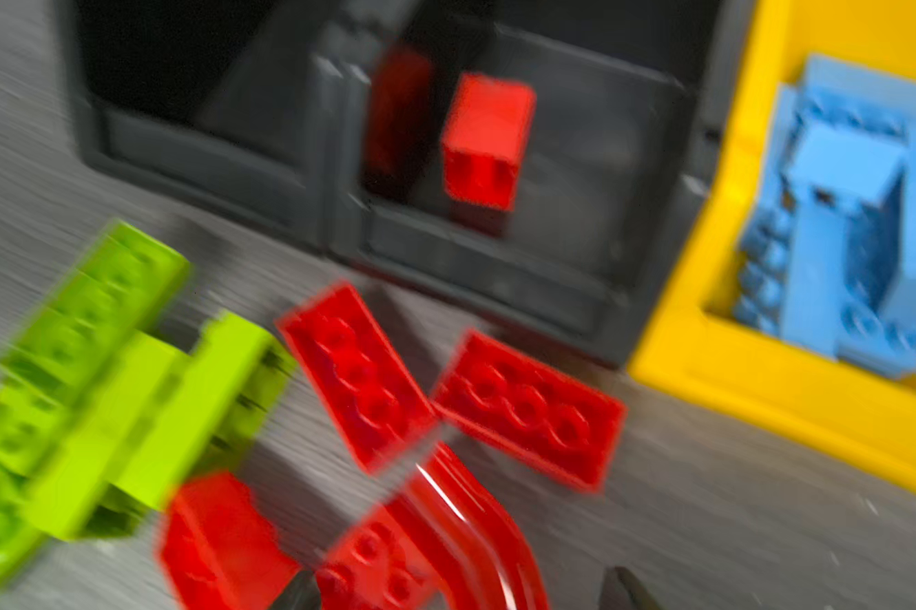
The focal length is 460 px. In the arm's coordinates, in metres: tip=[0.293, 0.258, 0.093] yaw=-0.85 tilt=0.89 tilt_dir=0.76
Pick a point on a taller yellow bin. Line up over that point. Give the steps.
Taller yellow bin: at (835, 18)
Where the gripper would land: (471, 572)
Gap right in the image ≈ 0.154 m
Gap up in the image ≈ 0.192 m
Image right, in the arm's axes = (cos(yaw), sin(yaw)) = (cos(-0.85), sin(-0.85)) = (0.660, -0.751)
Image up, in the arm's axes = (-sin(yaw), cos(yaw)) = (0.751, 0.660)
Move = gap right × image right + gap up × image up = 0.154 × (0.660, -0.751) + 0.192 × (0.751, 0.660) = (0.246, 0.011) m
Goal = tip + move = (0.293, 0.258) + (0.246, 0.011) = (0.539, 0.269) m
Length of the move = √(0.246² + 0.011²) = 0.246 m
Lined up before the move (within 0.02 m)? 0.246 ≥ 0.02, so no
